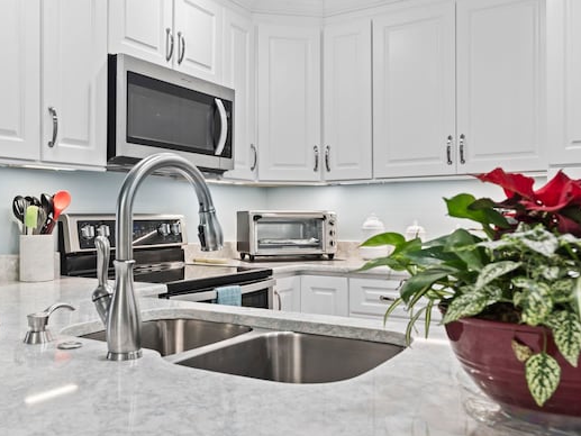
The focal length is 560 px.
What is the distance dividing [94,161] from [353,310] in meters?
1.59

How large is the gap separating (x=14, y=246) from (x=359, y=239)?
2181mm

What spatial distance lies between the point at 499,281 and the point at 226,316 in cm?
97

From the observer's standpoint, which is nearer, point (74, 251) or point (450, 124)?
point (74, 251)

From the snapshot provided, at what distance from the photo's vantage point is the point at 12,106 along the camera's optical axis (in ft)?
6.71

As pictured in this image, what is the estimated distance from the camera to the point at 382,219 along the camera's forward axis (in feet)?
12.2

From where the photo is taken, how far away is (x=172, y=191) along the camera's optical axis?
3.21 m

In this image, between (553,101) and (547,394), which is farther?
(553,101)

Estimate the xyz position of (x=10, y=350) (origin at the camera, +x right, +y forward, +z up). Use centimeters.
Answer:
(-55, 109, -26)

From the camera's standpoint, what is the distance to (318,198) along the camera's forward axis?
3940mm

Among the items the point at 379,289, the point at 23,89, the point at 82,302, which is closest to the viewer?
the point at 82,302

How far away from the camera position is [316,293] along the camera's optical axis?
10.5 ft

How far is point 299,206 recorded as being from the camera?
3998 millimetres

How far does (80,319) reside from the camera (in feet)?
4.60

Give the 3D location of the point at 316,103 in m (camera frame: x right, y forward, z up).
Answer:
(0.16, 3.53, 0.72)

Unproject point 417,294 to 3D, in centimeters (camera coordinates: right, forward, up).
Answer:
(17, 74, -10)

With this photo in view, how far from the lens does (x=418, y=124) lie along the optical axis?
3.24 metres

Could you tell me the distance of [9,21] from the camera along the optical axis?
2.03 metres

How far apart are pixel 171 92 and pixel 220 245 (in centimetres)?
173

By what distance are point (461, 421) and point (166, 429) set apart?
371mm

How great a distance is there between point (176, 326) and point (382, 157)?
2067 mm

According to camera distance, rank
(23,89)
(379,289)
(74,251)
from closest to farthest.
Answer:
(23,89), (74,251), (379,289)

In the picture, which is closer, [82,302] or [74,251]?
[82,302]
